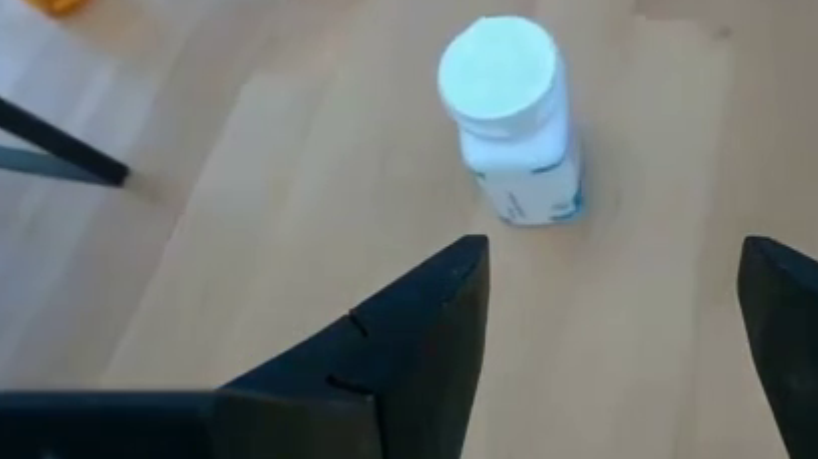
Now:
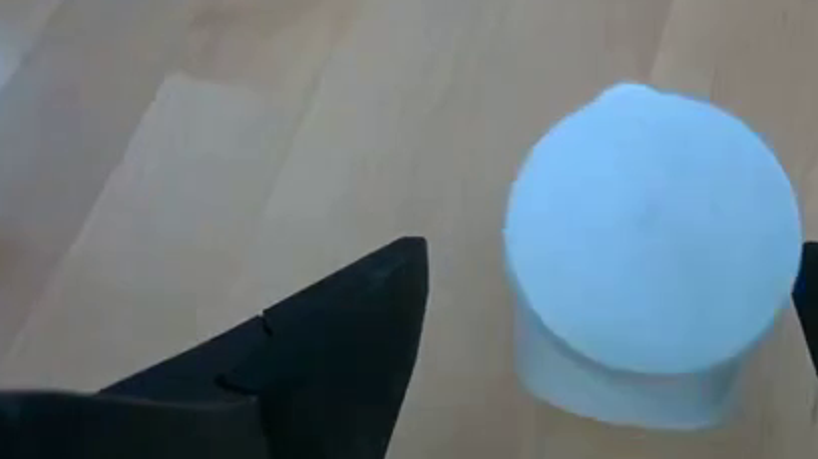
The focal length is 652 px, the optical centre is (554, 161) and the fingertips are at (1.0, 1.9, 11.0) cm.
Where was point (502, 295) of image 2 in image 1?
[467, 202]
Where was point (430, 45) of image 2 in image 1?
[399, 46]
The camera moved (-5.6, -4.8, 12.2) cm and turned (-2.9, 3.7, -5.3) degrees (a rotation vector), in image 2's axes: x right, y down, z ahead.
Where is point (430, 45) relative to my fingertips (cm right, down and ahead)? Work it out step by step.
Same point in image 1: (399, 46)
Lens distortion: small
Without the rotation = (399, 46) rotated by (2.9, -3.7, 5.3) degrees = (365, -7)
Disparity in x = 365 - 430 = -65 px
Pixels from centre = 365 - 554 = -189 px
Depth = (focal length × move right - pixels from centre × move ahead) / disparity = (652 × (-5.6) - (-189) × 12.2) / (-65) = (-3651.2 - (-2305.8)) / (-65) = -1345.4 / (-65) = 20.7 cm
Right of the camera = (x - centre x) × depth / focal length = (430 - 554) × 20.7 / 652 = -3.9 cm
Down from the camera = (y - centre y) × depth / focal length = (45 - 161) × 20.7 / 652 = -3.7 cm
Offset = (right, down, depth) - fingertips = (-3.9, -3.7, 20.7) - (1.0, 1.9, 11.0) = (-4.9, -5.6, 9.7) cm
Between the fingers? no
